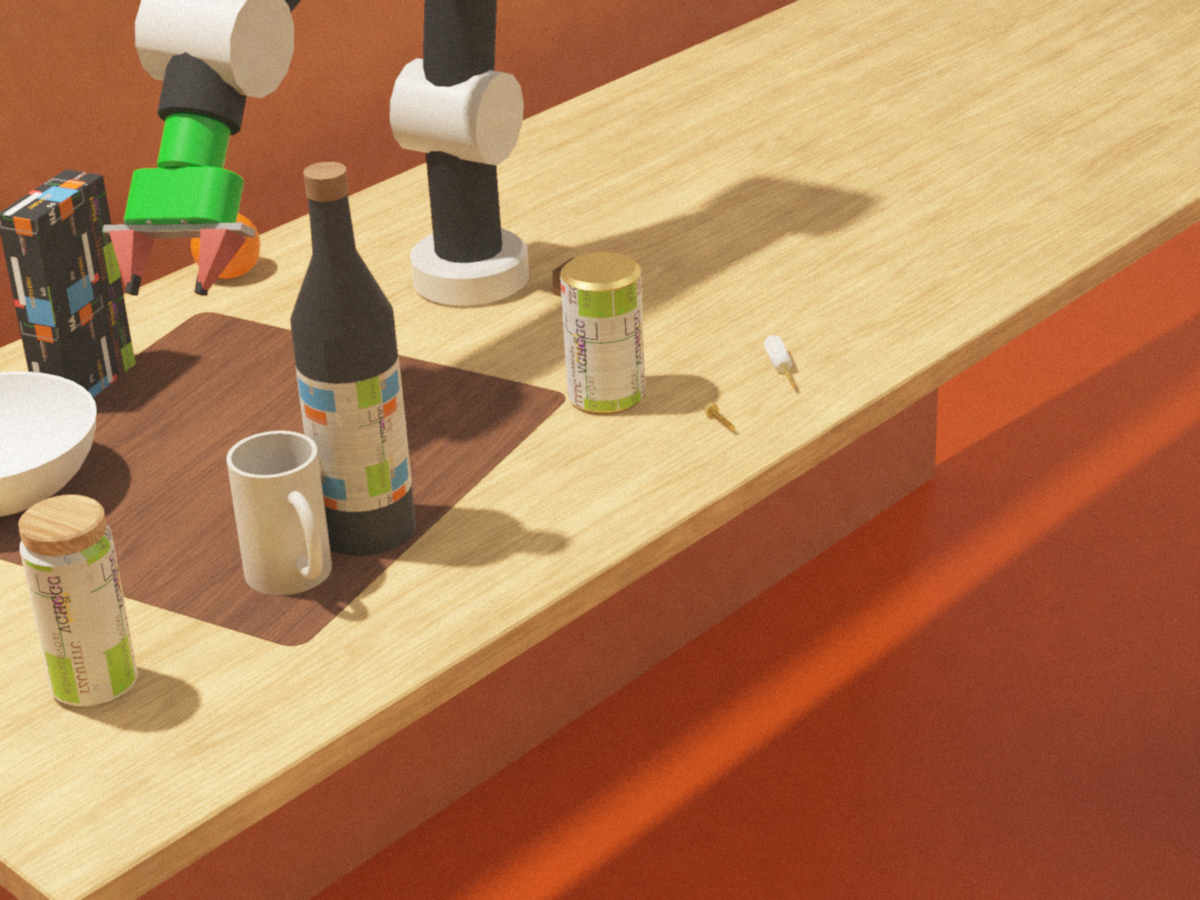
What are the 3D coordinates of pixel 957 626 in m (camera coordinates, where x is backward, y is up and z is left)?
(-3.188, -0.253, -0.512)

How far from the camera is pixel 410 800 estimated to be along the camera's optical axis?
2.839 metres

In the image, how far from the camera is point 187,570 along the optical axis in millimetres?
1684

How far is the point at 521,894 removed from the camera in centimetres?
274.8

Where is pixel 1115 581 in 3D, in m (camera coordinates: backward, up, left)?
(-3.266, -0.193, -0.756)

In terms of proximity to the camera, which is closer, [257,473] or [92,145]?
[257,473]

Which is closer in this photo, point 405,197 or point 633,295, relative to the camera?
point 633,295

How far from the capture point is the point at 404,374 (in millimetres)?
1932

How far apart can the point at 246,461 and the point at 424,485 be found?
0.175 m

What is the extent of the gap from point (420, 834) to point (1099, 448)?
1.362 metres

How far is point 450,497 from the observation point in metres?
1.757

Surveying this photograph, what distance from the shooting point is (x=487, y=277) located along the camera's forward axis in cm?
202.3

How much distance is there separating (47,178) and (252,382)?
1.164 feet

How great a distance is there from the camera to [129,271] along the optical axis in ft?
5.552

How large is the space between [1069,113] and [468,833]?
118.4 cm

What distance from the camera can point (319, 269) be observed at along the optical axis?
1591mm

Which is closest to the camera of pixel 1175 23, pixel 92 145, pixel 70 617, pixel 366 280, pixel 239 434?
pixel 70 617

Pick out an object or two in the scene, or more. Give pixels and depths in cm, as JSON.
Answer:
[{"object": "box", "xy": [68, 282], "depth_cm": 185.9}, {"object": "can", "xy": [603, 332], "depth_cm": 181.5}]
